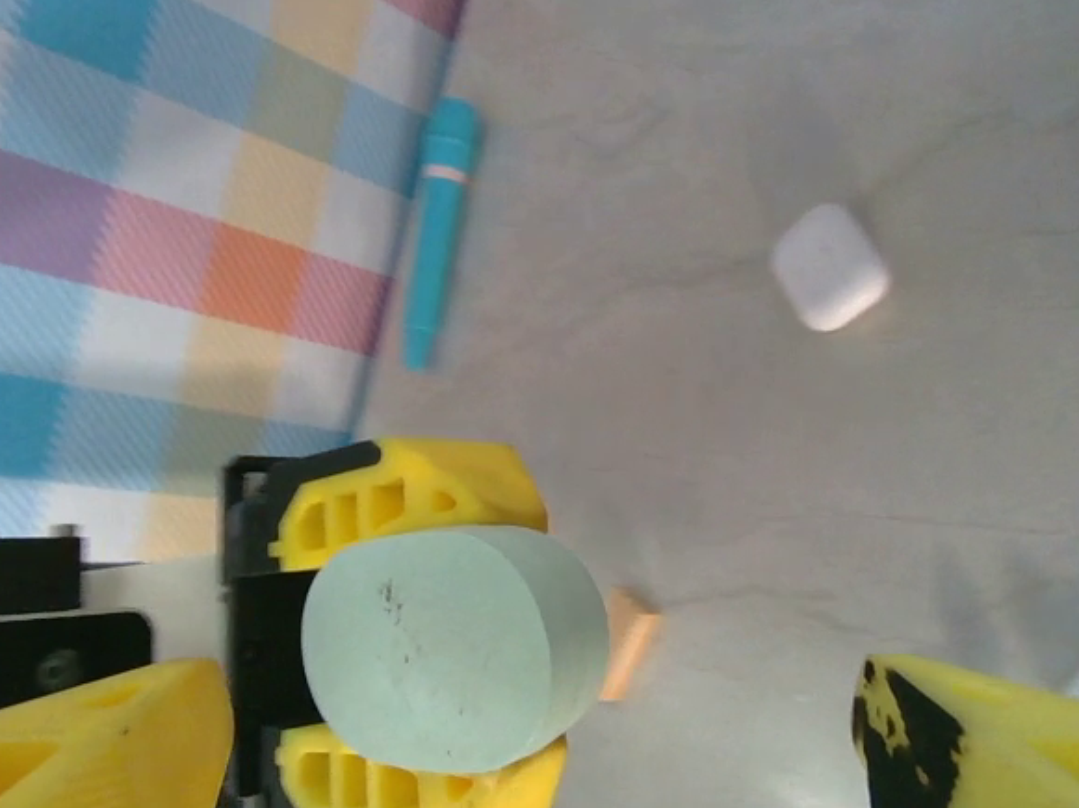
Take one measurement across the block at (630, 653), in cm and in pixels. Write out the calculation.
Actual size: about 5.8 cm
Opposite edges: (627, 693), (635, 595)
Apparent size = sqrt((635 - 627)^2 + (693 - 595)^2) = 98 px
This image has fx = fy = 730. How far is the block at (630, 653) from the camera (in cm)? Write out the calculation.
Depth = focal length * actual size / apparent size = 730 * 5.8 / 98 = 43.2 cm
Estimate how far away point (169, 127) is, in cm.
63.6
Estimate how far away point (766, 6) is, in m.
0.424
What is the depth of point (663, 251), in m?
0.454
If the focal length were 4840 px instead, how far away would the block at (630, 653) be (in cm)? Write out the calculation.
Depth = focal length * actual size / apparent size = 4840 * 5.8 / 98 = 286.4 cm
